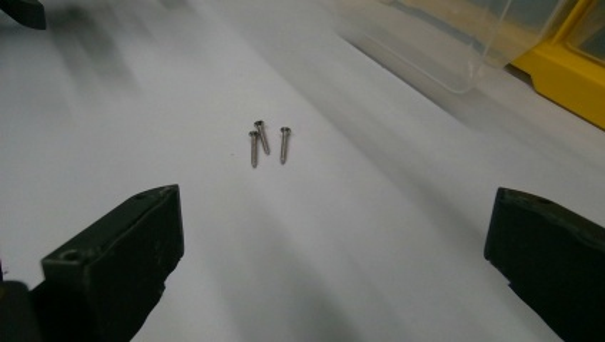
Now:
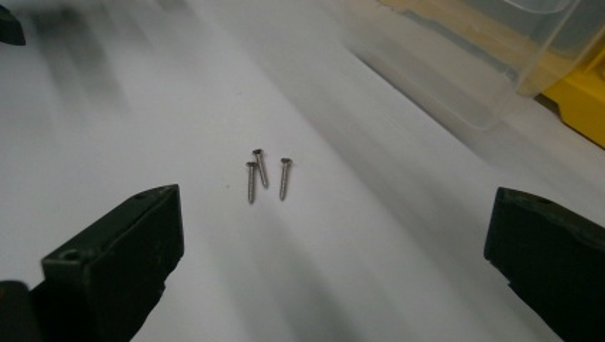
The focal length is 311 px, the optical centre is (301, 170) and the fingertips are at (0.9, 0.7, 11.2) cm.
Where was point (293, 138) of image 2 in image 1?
[291, 111]
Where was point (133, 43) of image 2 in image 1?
[140, 36]
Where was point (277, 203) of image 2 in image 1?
[278, 166]
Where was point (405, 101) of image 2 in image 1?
[393, 78]
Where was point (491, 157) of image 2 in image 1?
[472, 122]
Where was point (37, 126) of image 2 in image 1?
[54, 108]
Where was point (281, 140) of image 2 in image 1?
[280, 112]
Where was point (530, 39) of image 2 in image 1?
[489, 11]
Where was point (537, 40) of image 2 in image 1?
[495, 11]
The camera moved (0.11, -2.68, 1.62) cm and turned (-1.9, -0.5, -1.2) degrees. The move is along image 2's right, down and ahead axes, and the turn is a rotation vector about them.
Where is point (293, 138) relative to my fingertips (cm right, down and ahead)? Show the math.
In image 1: (291, 111)
Lens distortion: small
Without the rotation = (291, 111) rotated by (1.9, 0.5, 1.2) degrees = (295, 100)
Shift in y = 100 - 138 = -38 px
Pixels from centre = 100 - 170 = -70 px
Depth = (focal length × move down - pixels from centre × move ahead) / shift = (311 × (-2.68) - (-70) × 1.62) / (-38) = (-833.48 - (-113.4)) / (-38) = -720.08 / (-38) = 18.9 cm
Right of the camera = (x - centre x) × depth / focal length = (293 - 301) × 18.9 / 311 = -0.5 cm
Down from the camera = (y - centre y) × depth / focal length = (138 - 170) × 18.9 / 311 = -1.9 cm
From the fingertips = (right, down, depth) - fingertips = (-0.5, -1.9, 18.9) - (0.9, 0.7, 11.2) = (-1.4, -2.6, 7.7) cm
Between the fingers? no
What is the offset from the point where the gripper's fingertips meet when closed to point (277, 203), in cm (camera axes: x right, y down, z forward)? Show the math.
In image 1: (278, 166)
Lens distortion: small
Without the rotation = (278, 166) rotated by (1.9, 0.5, 1.2) degrees = (281, 155)
Shift in y = 155 - 203 = -48 px
Pixels from centre = 155 - 170 = -15 px
Depth = (focal length × move down - pixels from centre × move ahead) / shift = (311 × (-2.68) - (-15) × 1.62) / (-48) = (-833.48 - (-24.3)) / (-48) = -809.18 / (-48) = 16.9 cm
Right of the camera = (x - centre x) × depth / focal length = (277 - 301) × 16.9 / 311 = -1.3 cm
Down from the camera = (y - centre y) × depth / focal length = (203 - 170) × 16.9 / 311 = 1.8 cm
From the fingertips = (right, down, depth) - fingertips = (-1.3, 1.8, 16.9) - (0.9, 0.7, 11.2) = (-2.2, 1.1, 5.7) cm
Between the fingers? no
